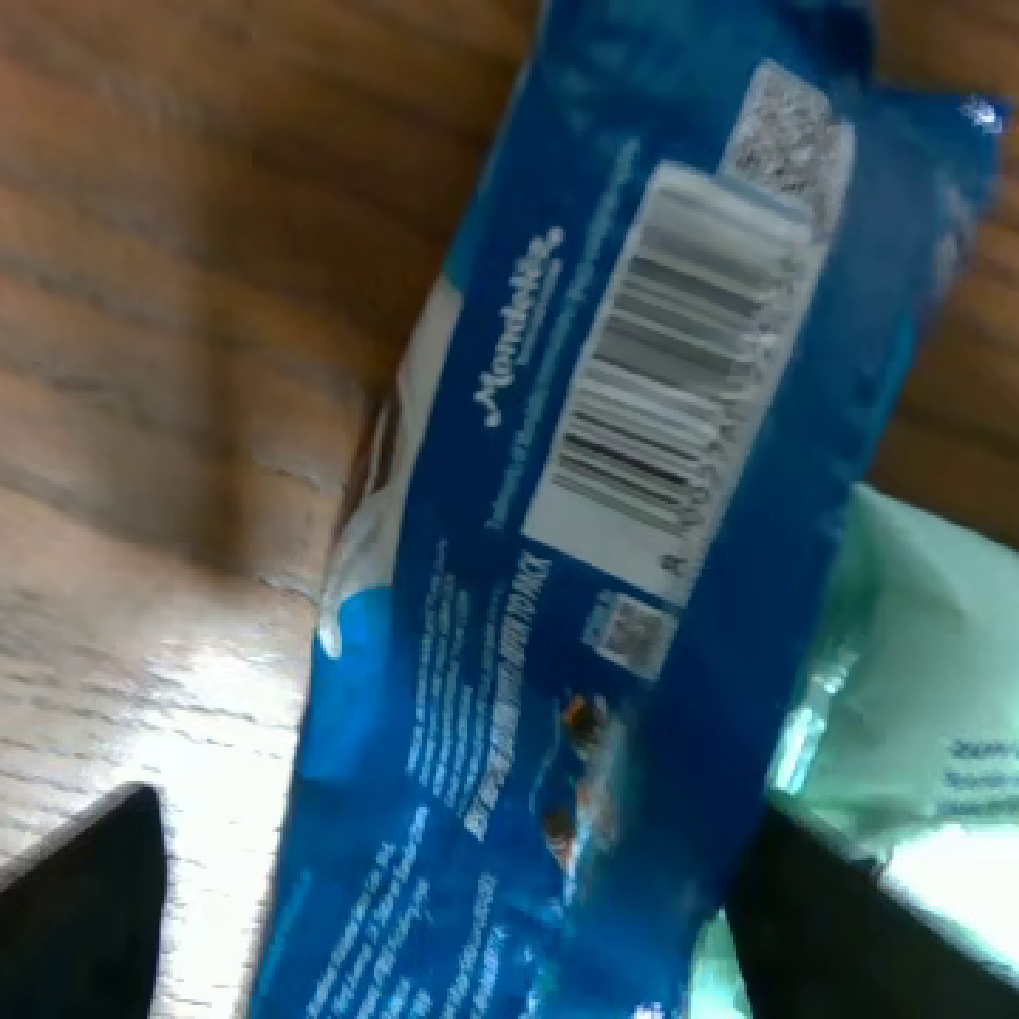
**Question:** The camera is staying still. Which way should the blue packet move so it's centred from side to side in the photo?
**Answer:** left

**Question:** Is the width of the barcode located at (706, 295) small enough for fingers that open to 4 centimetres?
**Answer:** yes

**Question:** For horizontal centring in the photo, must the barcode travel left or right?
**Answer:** left

